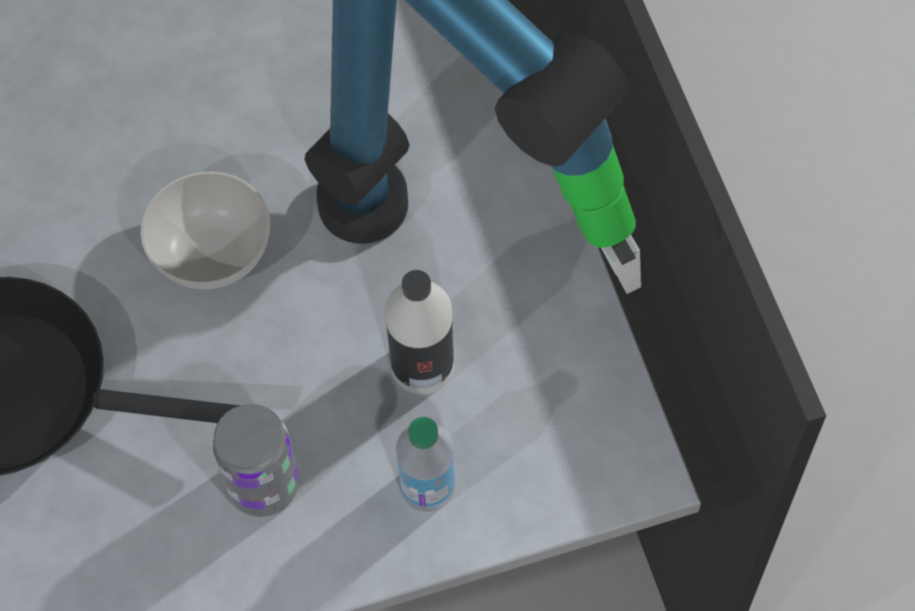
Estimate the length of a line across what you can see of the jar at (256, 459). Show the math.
True size ≈ 7.5 cm
Edge pixels: (220, 472), (291, 448)
Size in the image = sqrt((291 - 220)^2 + (472 - 448)^2) = 75 px
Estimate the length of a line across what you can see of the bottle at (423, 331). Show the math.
True size ≈ 6.7 cm
Edge pixels: (387, 334), (452, 329)
Size in the image = sqrt((452 - 387)^2 + (334 - 329)^2) = 65 px
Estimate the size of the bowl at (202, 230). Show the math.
True size ≈ 14.4 cm
Edge pixels: (141, 230), (269, 230)
Size in the image = 269 - 141 = 128 px
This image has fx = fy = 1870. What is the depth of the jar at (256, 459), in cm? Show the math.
Depth = focal length * true size / size in the image = 1870 * 7.5 / 75 = 187.0 cm
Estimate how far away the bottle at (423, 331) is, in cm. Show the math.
Depth = focal length * true size / size in the image = 1870 * 6.7 / 65 = 192.8 cm
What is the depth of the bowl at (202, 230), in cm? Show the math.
Depth = focal length * true size / size in the image = 1870 * 14.4 / 128 = 210.4 cm
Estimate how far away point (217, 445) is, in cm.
189.0
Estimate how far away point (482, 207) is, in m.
2.164
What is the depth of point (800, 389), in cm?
186.1
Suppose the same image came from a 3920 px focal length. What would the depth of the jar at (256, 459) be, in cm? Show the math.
Depth = focal length * true size / size in the image = 3920 * 7.5 / 75 = 392.0 cm
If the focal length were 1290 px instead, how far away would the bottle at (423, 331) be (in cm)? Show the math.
Depth = focal length * true size / size in the image = 1290 * 6.7 / 65 = 133.0 cm
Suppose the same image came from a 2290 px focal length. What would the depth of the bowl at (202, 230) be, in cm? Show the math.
Depth = focal length * true size / size in the image = 2290 * 14.4 / 128 = 257.6 cm
